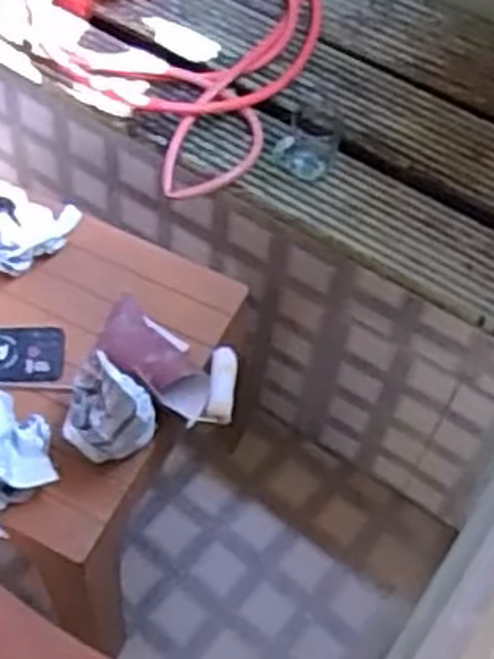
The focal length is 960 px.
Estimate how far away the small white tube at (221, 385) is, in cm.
123.4
